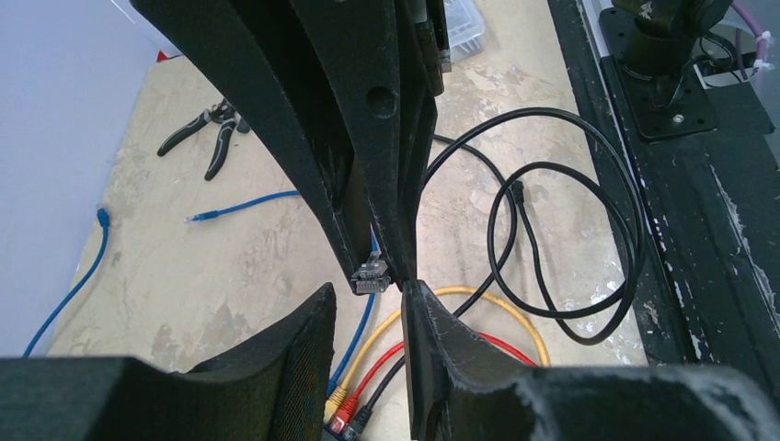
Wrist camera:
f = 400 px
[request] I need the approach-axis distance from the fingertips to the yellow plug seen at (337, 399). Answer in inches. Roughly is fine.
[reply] That'd be 2 in.
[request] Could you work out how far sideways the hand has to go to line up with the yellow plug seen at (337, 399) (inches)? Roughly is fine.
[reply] I'd say 2 in to the left.
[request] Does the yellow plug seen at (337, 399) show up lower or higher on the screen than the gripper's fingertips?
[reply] In the frame, the yellow plug seen at (337, 399) appears lower than the gripper's fingertips.
